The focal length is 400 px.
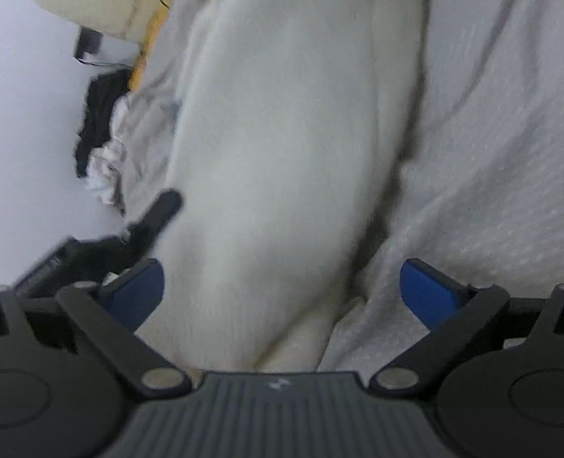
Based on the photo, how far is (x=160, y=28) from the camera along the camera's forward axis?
2.124 ft

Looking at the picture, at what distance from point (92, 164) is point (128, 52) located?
0.386 metres

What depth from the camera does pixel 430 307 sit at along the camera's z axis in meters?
0.118

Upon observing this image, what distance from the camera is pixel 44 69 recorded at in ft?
3.944

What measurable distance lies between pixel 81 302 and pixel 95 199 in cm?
125.3

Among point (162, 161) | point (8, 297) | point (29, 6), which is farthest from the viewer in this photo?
point (29, 6)

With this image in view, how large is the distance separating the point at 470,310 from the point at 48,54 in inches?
59.14

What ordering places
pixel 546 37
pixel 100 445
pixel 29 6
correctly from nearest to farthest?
pixel 100 445 → pixel 546 37 → pixel 29 6

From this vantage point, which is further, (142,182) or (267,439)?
(142,182)

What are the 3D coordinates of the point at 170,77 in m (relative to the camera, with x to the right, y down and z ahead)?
(-0.197, -0.259, 0.646)

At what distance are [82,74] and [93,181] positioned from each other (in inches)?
16.95

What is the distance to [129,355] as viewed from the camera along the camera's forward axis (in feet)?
0.213

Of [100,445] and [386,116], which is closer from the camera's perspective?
[100,445]

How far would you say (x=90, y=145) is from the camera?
125.6 cm

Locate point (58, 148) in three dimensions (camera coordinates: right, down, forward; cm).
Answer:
(-83.5, -27.5, 131.2)

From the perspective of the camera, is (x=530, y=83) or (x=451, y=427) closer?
(x=451, y=427)

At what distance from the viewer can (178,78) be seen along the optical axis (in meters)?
0.630

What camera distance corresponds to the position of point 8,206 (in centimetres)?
117.2

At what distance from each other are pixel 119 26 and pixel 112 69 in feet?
0.992

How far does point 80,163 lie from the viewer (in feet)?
4.103

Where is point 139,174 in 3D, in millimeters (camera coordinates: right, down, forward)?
(-292, -107, 784)

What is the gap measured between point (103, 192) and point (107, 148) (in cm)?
14.1

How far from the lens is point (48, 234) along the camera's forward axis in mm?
1240
